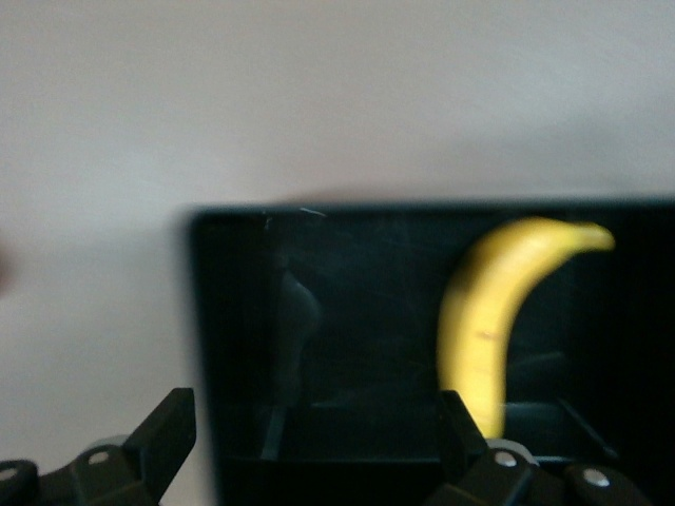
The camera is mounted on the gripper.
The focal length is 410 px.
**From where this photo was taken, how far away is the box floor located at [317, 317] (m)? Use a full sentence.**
Along the camera's viewing axis, the box floor located at [317, 317] is 0.325 m out.

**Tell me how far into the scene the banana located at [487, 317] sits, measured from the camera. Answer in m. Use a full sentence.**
Looking through the camera, the banana located at [487, 317] is about 0.281 m away.

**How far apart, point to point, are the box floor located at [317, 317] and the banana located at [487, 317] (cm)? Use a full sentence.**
Measured point to point, the box floor located at [317, 317] and the banana located at [487, 317] are 12.7 cm apart.

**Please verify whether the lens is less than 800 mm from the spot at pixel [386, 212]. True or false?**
True.

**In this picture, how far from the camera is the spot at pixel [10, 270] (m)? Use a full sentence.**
From the viewpoint of this photo, the spot at pixel [10, 270] is 0.327 m away.

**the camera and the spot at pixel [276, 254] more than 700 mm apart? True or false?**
False.

